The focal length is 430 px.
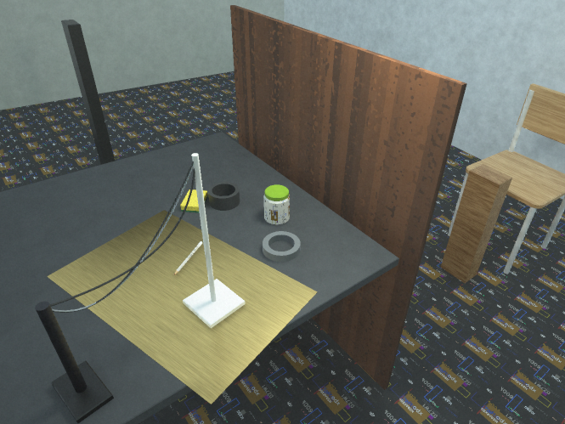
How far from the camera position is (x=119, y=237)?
128.8 centimetres

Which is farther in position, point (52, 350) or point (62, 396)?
point (52, 350)

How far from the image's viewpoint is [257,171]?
160.9 centimetres

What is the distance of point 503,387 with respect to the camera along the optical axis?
66.19 inches

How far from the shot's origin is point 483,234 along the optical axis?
77.51 inches

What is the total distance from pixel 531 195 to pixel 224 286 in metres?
1.66

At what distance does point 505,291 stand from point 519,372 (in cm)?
48.9

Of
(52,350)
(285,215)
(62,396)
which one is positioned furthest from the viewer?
(285,215)

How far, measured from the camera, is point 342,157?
1399 millimetres

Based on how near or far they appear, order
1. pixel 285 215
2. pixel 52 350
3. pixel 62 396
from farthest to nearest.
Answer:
pixel 285 215 > pixel 52 350 > pixel 62 396

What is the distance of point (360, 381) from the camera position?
1714 mm

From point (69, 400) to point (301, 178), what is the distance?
105.3cm

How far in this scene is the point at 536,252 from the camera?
2.36m

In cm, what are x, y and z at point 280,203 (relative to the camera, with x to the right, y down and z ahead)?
(-0.4, -2.6, 128.7)

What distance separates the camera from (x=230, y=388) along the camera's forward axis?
1.70 m

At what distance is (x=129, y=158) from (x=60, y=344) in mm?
1014

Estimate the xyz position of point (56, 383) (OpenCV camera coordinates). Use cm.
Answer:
(-45.2, 34.4, 88.8)

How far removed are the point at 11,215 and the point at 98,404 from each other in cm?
79.9

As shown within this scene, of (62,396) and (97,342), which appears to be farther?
(97,342)

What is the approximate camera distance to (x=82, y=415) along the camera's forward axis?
834mm

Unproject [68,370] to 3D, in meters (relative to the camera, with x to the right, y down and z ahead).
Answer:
(-0.399, 0.296, 0.826)

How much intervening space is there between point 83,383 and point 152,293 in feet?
0.92
